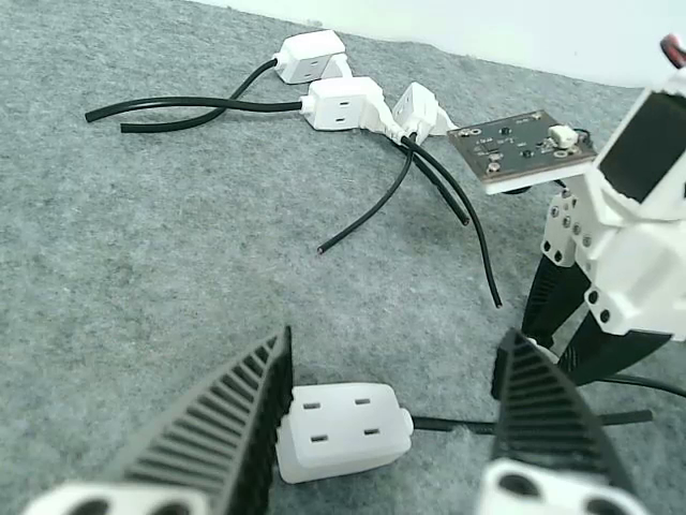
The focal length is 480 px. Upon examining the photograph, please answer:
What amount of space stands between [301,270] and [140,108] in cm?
13.0

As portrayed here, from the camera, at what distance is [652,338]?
198mm

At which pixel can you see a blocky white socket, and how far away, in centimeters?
(343, 431), 17.5 centimeters

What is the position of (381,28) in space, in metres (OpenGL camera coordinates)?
(0.037, 0.210, -0.441)

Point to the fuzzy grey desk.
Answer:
(162, 236)

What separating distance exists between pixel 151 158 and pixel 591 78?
1.713 feet

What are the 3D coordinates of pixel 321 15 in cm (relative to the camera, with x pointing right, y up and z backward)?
(-1.6, 20.8, -41.6)

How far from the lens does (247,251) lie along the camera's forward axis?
0.774 feet

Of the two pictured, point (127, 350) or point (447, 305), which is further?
point (447, 305)

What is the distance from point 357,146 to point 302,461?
0.218m

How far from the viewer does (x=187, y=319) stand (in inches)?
7.98

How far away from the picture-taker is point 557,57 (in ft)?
1.721

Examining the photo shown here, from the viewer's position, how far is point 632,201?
0.180 metres

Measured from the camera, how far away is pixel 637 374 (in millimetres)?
277

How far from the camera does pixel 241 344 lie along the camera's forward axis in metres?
0.204

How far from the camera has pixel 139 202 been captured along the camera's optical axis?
23.3cm

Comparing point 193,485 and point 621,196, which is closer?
point 193,485

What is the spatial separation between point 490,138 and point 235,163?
14.9 cm

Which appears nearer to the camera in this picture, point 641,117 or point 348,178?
point 641,117
